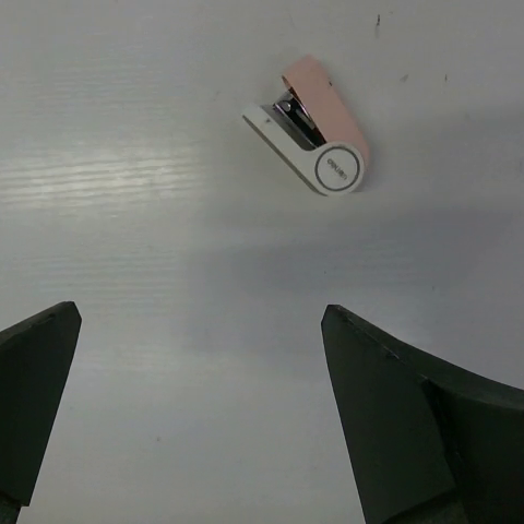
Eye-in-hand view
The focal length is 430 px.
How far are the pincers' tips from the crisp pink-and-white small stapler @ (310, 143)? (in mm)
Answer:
roughly 107 millimetres
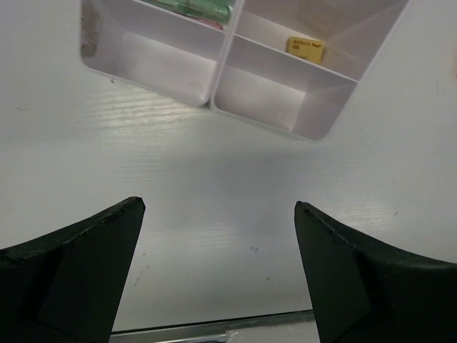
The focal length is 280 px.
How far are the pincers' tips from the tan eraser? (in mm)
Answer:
roughly 186 millimetres
